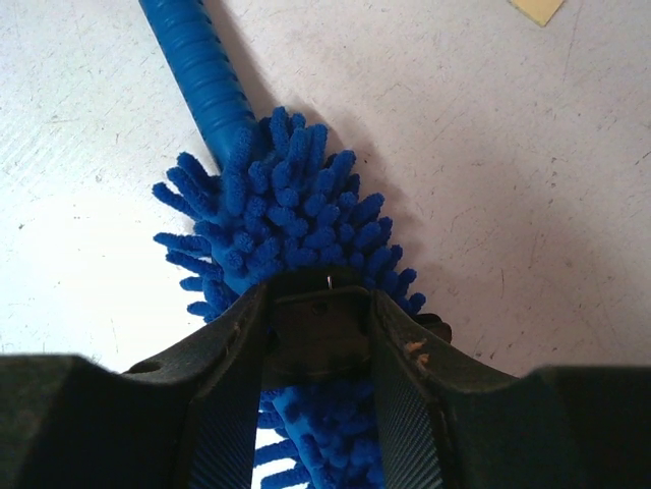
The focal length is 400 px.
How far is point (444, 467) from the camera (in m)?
0.062
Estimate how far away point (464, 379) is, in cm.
6.7
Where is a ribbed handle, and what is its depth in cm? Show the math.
Pixel: (181, 25)
Opposite edges: (179, 86), (230, 63)
Size in pixels = sqrt((230 - 179)**2 + (86 - 63)**2) = 56 px
True size ~ 2.3 cm
Distance from the camera = focal length * true size / size in pixels = 400 * 2.3 / 56 = 16.4 cm
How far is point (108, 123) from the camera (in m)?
0.188
